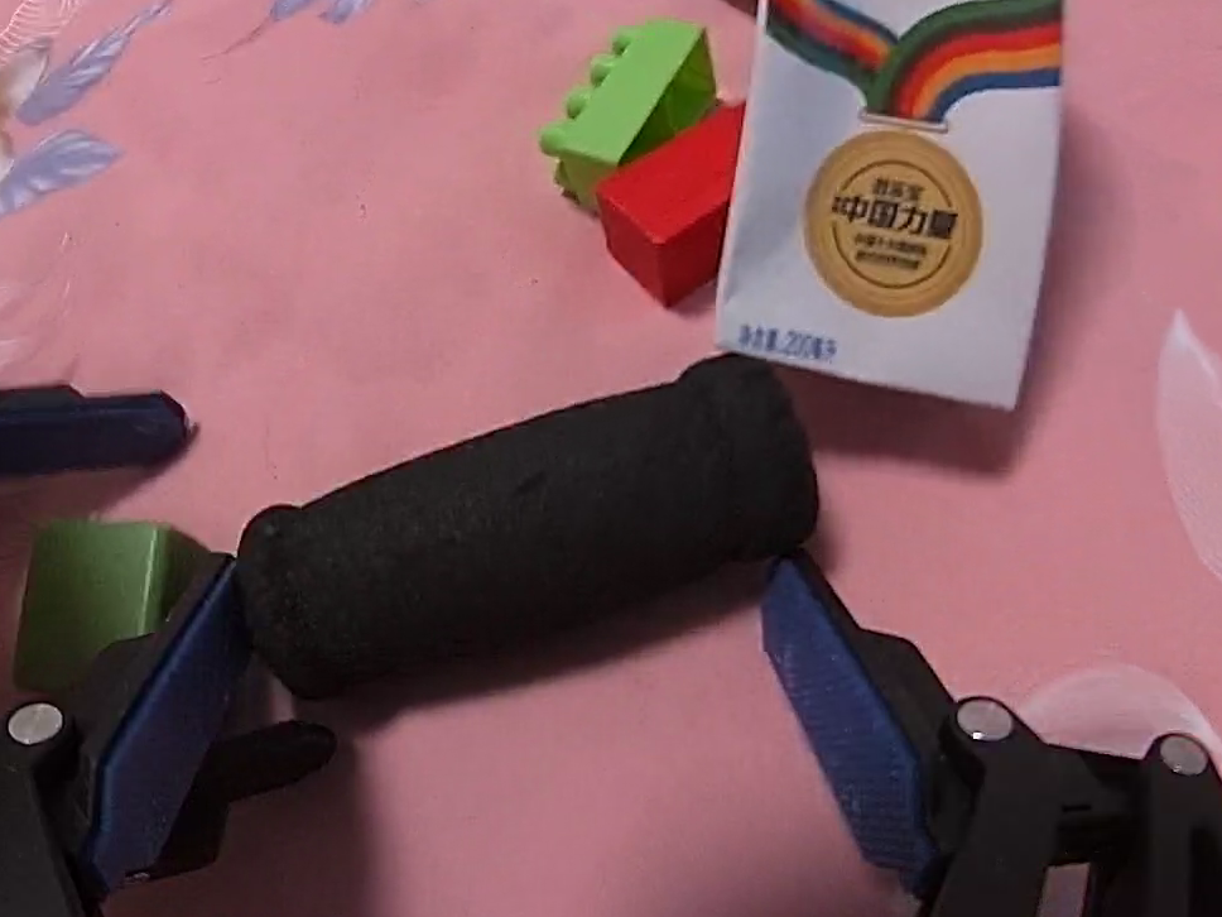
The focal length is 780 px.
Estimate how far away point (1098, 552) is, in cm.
9.5
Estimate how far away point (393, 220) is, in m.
0.167
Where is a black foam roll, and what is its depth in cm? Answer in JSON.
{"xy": [529, 531], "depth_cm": 10.0}
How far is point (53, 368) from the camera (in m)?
0.166
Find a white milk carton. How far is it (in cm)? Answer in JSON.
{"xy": [899, 97], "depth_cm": 9.1}
